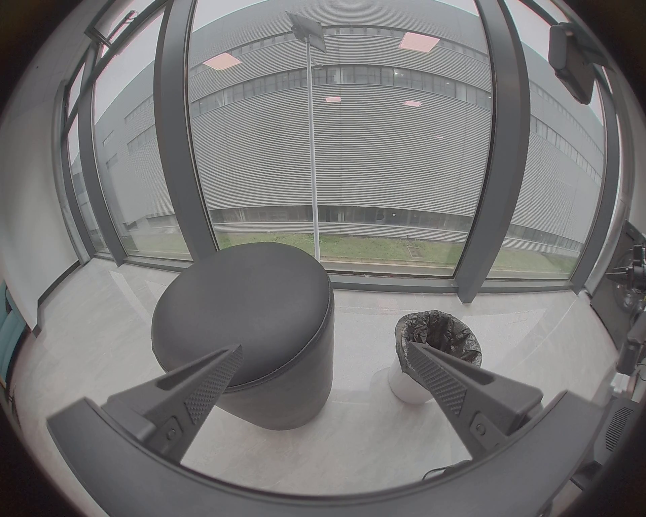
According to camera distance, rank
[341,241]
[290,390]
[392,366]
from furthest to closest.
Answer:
[341,241]
[392,366]
[290,390]

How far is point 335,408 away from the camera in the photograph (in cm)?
44.0

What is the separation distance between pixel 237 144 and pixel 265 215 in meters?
0.368

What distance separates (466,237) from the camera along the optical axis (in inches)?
28.44

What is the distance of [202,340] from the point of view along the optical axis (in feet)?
0.586

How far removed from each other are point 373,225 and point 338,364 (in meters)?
0.608

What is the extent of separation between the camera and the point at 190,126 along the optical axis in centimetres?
60.8

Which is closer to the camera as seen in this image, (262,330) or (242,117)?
(262,330)

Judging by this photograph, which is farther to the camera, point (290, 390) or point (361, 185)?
point (361, 185)

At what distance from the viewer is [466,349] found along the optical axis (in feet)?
1.136

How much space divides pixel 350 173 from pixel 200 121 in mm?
784

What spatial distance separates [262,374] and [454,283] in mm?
1023

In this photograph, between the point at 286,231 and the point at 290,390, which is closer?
the point at 290,390

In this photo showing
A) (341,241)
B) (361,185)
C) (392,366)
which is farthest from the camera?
(341,241)

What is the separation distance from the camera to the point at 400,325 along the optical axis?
0.440 meters

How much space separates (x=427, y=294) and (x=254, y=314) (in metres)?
0.895

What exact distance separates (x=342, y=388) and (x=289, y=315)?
0.466 m

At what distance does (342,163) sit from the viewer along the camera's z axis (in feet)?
2.172

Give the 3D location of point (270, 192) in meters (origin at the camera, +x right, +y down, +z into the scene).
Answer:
(-0.245, -0.315, 0.769)

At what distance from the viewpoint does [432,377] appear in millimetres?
66

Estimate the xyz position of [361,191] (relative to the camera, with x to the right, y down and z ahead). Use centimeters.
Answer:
(16.7, -29.1, 71.5)

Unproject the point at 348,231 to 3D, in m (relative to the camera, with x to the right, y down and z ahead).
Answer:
(0.120, -0.131, 0.823)

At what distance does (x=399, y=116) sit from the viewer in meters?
0.524
